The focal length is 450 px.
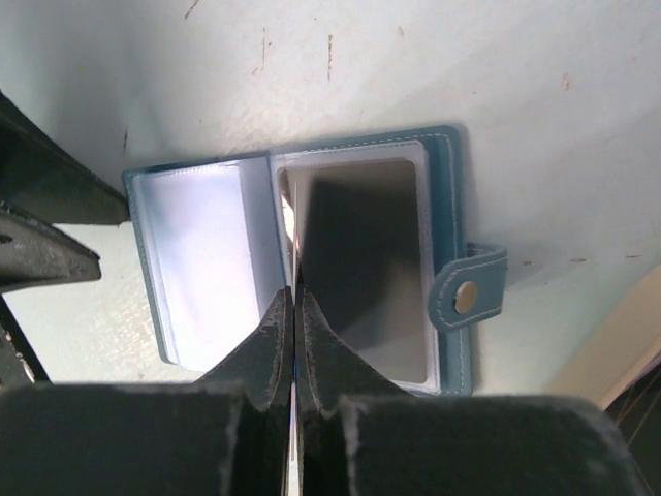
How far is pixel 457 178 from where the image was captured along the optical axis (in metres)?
0.158

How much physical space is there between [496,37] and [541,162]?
0.140 feet

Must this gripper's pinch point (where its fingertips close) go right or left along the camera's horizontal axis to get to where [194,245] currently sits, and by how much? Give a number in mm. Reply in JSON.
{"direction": "left", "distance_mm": 49}

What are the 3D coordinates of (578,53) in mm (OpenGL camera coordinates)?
(74, 59, -138)

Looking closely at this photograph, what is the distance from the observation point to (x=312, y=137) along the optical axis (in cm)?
17.6

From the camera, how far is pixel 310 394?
2.82 inches

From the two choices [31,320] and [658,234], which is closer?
[658,234]

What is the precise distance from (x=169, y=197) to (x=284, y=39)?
3.28 inches

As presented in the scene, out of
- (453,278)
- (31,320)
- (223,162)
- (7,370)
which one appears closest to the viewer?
(453,278)

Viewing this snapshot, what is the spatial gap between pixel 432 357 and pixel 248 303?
3.14 inches

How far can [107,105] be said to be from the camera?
212 millimetres

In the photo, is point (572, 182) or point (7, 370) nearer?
point (572, 182)

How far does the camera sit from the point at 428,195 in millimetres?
156

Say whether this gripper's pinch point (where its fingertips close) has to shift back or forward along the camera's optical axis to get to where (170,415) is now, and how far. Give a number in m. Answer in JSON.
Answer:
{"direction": "back", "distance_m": 0.118}

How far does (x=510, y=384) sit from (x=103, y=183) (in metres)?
0.200

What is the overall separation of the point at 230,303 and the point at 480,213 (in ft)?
0.362

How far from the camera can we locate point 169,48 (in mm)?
191

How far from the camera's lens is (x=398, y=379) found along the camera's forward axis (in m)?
0.175

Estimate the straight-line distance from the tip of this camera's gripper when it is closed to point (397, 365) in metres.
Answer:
0.053

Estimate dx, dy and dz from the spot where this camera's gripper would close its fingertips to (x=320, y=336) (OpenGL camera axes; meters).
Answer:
(0.010, -0.003, 0.047)

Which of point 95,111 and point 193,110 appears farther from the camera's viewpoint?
point 95,111

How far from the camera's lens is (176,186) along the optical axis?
0.634 feet

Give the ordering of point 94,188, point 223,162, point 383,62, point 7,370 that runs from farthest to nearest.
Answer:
1. point 7,370
2. point 94,188
3. point 223,162
4. point 383,62

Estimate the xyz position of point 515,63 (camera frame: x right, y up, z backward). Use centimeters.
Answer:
(5.8, 5.8, -14.5)

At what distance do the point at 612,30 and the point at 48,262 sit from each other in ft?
0.699

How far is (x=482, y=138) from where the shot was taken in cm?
15.4

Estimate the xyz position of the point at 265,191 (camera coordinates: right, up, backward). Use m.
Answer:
(-0.027, 0.023, -0.182)
